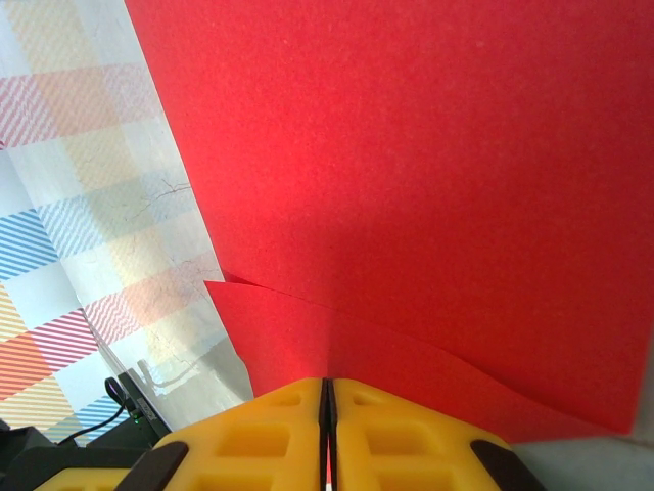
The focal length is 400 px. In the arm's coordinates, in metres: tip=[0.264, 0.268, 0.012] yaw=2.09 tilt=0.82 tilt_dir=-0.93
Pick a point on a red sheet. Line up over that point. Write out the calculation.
Red sheet: at (425, 169)
Where the gripper would land: (342, 387)
Error right in the picture ≈ 0.016 m
Error up in the picture ≈ 0.059 m
Picture right, in the arm's axes = (cos(yaw), sin(yaw)) = (cos(2.09), sin(2.09)) = (-0.496, 0.868)
Picture up, in the arm's axes = (-sin(yaw), cos(yaw)) = (-0.868, -0.496)
Move = error right × picture right + error up × picture up = 0.016 × (-0.496, 0.868) + 0.059 × (-0.868, -0.496) = (-0.059, -0.015) m
Goal = tip + move = (0.264, 0.268) + (-0.059, -0.015) = (0.205, 0.253) m
Length of the move = √((-0.059)² + (-0.015)²) = 0.061 m
Already lined up (within 0.02 m)? 0.061 ≥ 0.02, so no
